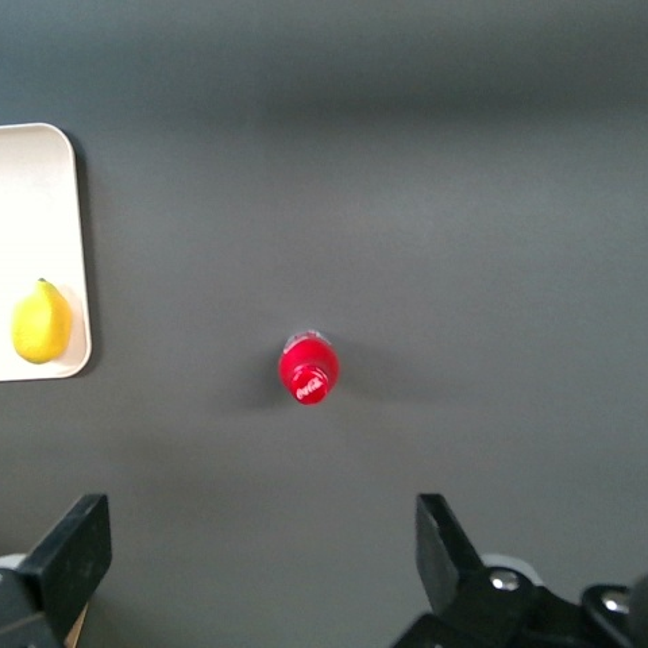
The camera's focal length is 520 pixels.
Q1. For someone standing behind the camera and facing the same way, is the bottle at 308,367 to their left or right of the lemon?
A1. Right

Q2. If a tape measure were stretched from the lemon to the bottle at 308,367, which way would it unroll in the image, left or right?
A2. Right

